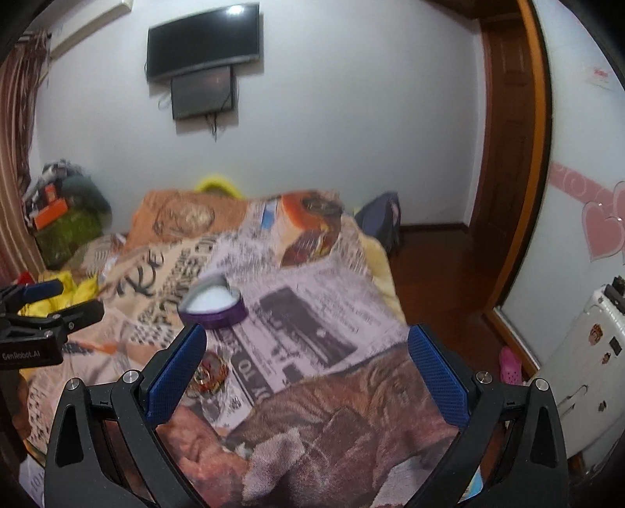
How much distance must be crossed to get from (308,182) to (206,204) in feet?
3.02

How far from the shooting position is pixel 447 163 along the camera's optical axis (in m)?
1.56

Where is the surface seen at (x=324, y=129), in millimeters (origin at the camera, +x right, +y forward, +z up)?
(127, 1367, 811)

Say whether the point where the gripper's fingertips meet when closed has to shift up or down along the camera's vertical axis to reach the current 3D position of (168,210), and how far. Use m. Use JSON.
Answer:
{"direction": "up", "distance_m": 0.197}

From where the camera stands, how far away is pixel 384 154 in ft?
4.89

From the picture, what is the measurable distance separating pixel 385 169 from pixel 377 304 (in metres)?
1.46

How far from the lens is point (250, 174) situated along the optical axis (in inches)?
57.57

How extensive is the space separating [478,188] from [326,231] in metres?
1.76

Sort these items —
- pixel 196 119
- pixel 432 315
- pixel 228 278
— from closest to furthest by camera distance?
pixel 228 278 < pixel 432 315 < pixel 196 119

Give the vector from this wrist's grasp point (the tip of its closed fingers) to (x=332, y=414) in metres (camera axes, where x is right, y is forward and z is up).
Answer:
(0.026, 0.069, -0.115)

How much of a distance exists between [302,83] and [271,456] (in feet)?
5.31

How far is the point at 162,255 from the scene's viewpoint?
474 millimetres

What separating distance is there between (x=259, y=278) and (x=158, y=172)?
1427mm

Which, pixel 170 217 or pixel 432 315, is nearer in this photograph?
pixel 170 217

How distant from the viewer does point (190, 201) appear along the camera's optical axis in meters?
0.74

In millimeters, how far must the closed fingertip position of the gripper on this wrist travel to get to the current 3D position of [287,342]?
175

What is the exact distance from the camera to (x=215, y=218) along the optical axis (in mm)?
731

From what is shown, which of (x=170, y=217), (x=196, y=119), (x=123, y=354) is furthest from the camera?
(x=196, y=119)

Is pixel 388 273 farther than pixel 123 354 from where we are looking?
Yes

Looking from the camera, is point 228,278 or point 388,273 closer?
point 228,278

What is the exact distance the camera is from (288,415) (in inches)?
7.81

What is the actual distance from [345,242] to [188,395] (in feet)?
1.58

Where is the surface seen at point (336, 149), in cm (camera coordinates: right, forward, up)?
(20.7, 144.4, 70.1)

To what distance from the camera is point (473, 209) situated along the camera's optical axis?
170.9cm

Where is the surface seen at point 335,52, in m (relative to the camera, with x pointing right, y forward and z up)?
(0.192, 1.093, 1.286)

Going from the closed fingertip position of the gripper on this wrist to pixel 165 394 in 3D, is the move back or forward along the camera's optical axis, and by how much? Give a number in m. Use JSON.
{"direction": "back", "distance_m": 0.062}

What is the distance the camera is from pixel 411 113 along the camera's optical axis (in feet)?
4.40
